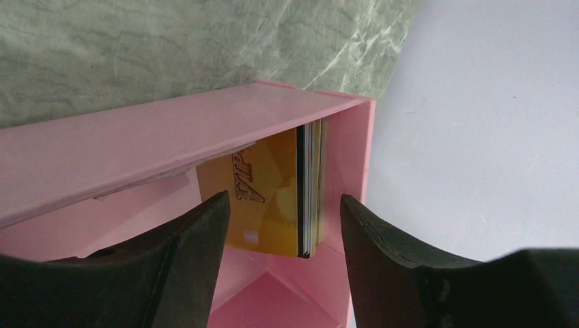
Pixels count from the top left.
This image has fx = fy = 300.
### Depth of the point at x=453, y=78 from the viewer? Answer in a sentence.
The distance between the lens and the point at x=453, y=78 is 12.6 inches.

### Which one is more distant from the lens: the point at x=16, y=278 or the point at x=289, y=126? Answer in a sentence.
Ranking the point at x=16, y=278 and the point at x=289, y=126 by depth, the farther comes out as the point at x=289, y=126.

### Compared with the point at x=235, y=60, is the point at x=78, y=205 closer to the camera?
yes

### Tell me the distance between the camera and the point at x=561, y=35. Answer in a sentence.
The point at x=561, y=35 is at a depth of 10.7 inches.

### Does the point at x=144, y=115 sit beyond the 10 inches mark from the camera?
no

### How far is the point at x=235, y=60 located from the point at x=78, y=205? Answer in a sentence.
The segment joining the point at x=235, y=60 and the point at x=78, y=205 has a length of 3.9 inches.

